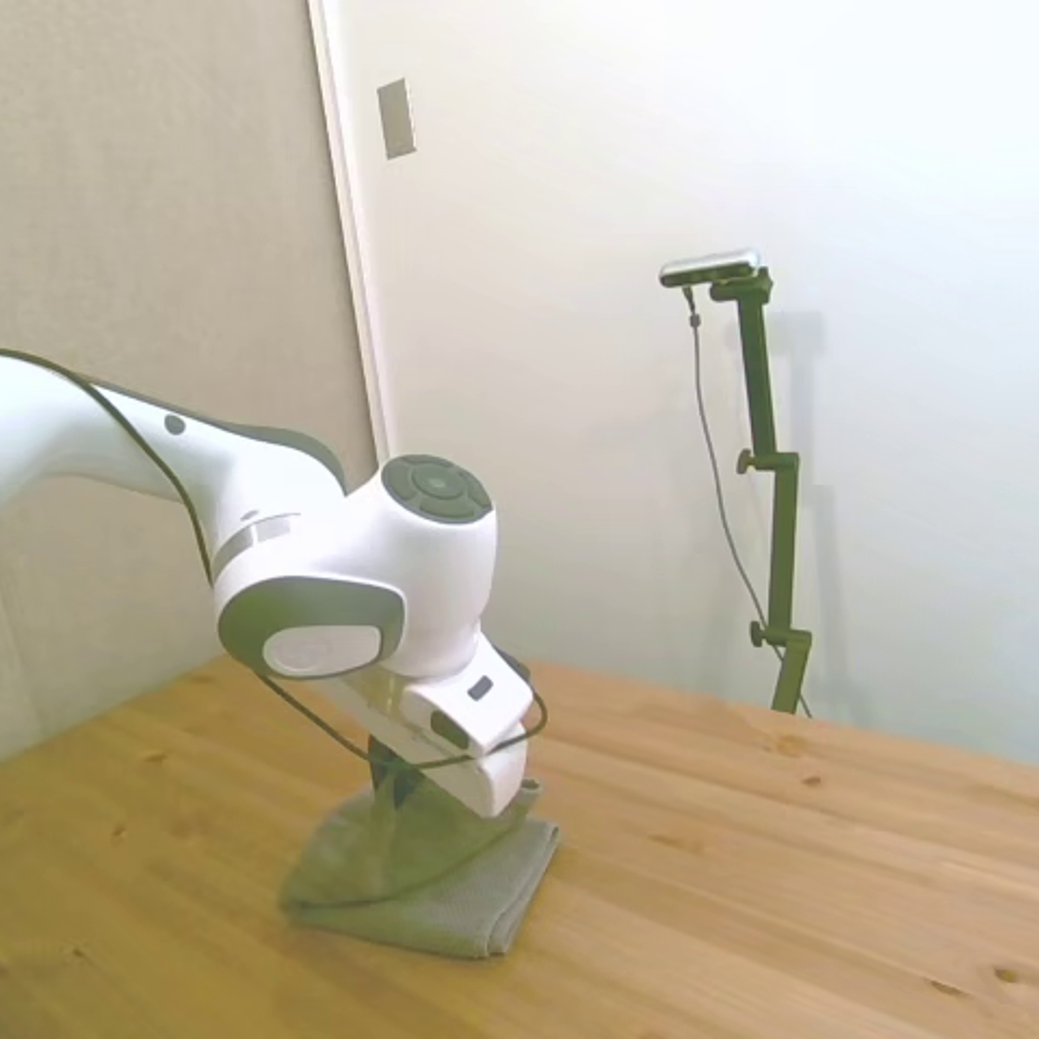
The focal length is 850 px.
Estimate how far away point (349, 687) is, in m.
0.657
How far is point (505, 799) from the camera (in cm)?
59.9
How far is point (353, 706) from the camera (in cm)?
66.6
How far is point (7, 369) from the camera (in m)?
0.438
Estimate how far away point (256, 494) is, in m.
0.532
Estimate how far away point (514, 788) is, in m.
0.603
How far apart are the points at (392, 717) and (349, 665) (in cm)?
14.0
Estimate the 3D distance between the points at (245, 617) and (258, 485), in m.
0.094
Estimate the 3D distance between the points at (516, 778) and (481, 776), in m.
0.025
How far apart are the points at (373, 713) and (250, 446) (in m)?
0.230
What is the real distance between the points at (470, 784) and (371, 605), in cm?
19.5
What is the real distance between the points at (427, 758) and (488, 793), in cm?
5.7
